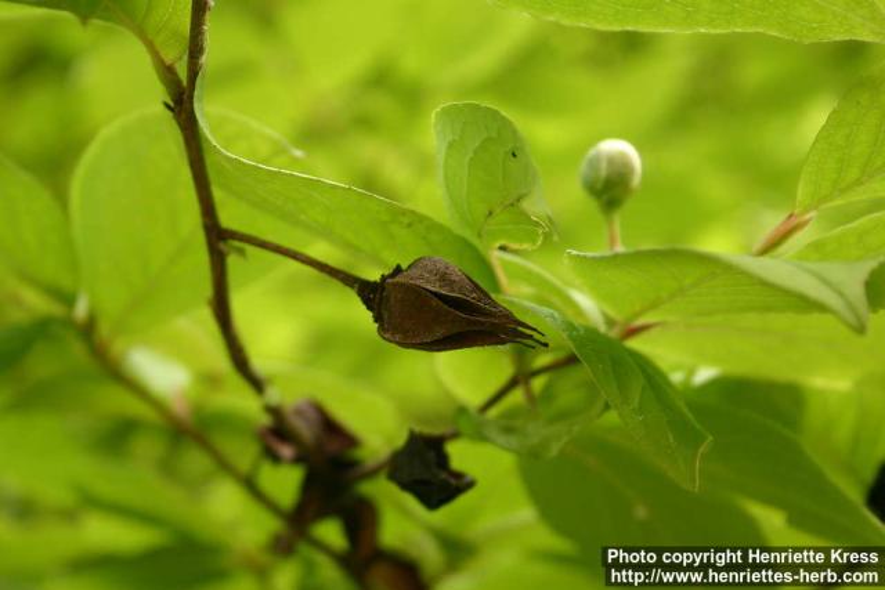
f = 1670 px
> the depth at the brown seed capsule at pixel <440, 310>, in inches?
6.2 inches
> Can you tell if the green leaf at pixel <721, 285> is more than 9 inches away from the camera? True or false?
false
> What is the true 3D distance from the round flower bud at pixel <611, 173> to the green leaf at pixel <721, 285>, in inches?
1.2 inches
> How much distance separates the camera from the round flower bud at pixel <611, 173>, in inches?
7.5 inches
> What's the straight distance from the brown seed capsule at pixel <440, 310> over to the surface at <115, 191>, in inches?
2.7 inches
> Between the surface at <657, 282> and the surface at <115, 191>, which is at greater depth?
the surface at <115, 191>
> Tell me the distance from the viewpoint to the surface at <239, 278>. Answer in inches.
8.2 inches
